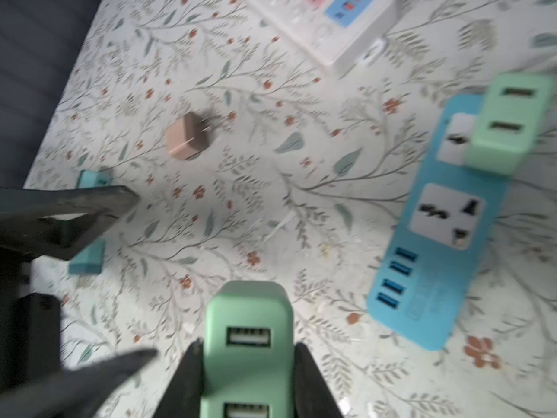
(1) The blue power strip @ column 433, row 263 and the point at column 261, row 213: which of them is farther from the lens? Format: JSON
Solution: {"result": "point at column 261, row 213"}
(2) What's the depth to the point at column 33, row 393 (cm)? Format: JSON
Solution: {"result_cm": 9.2}
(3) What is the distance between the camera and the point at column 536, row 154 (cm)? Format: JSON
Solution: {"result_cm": 21.5}
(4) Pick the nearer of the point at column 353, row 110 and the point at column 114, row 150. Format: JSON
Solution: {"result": "point at column 353, row 110"}
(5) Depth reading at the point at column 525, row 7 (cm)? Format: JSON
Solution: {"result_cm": 23.4}
